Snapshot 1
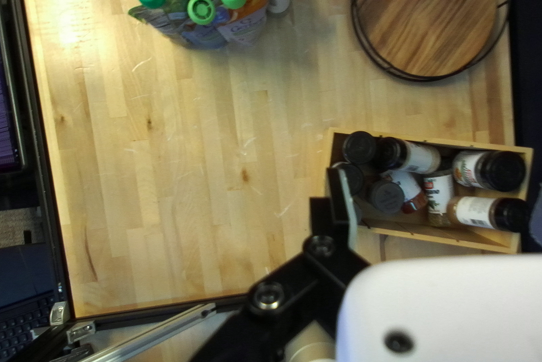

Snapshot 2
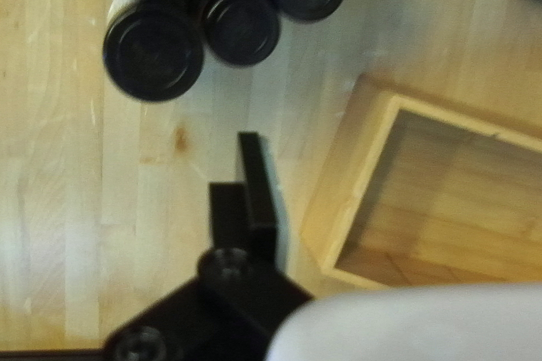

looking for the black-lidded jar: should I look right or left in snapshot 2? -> left
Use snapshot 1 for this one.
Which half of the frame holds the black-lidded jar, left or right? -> right
